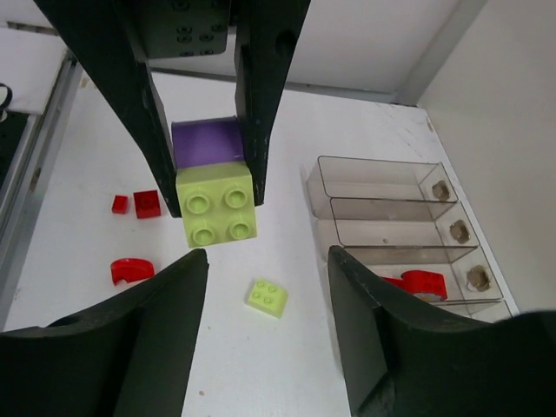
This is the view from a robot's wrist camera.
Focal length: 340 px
Query: 3.9 in forward along the gripper axis — would that still leave it short of the purple lego seen at (203, 142)? Write 1 for yes and 0 for no.
Result: 0
Query: Looking down from my wrist, is the red lego seen at (148, 204) off to my left? Write 1 for yes and 0 for no.
Result: 1
Query: Report the distance the small pale yellow-green plastic brick seen at (267, 295) lies ahead of the fingertips along the gripper's heading.
Result: 4.5 in.
